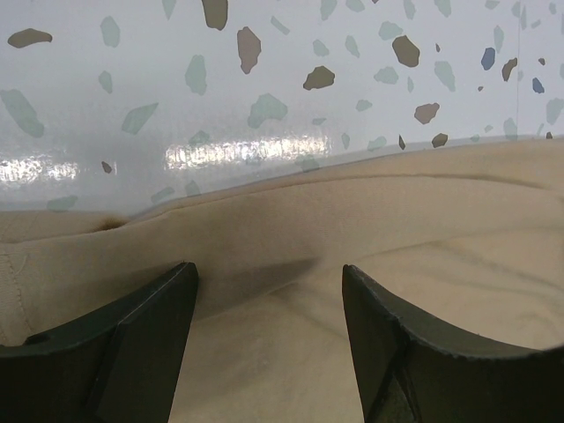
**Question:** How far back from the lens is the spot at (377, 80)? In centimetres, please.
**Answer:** 19.4

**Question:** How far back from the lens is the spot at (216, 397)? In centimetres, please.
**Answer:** 17.5

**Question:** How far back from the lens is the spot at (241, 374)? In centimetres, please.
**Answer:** 17.9

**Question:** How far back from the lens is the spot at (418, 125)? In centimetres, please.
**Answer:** 21.0

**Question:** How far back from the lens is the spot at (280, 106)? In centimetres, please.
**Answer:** 17.3

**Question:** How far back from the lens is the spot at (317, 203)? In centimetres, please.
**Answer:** 17.6

